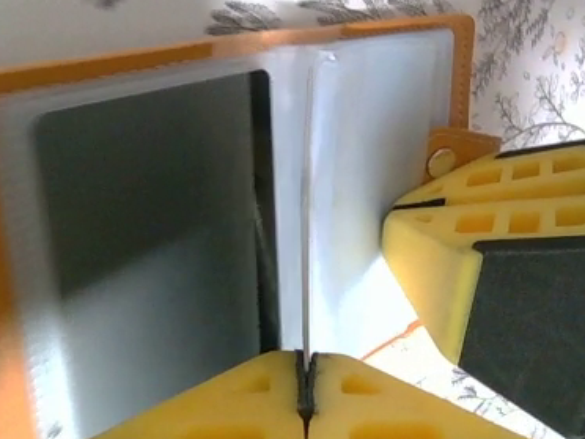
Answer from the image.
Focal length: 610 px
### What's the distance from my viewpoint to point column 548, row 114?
252mm.

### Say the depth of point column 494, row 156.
183mm.

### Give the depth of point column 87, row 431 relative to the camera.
124mm.

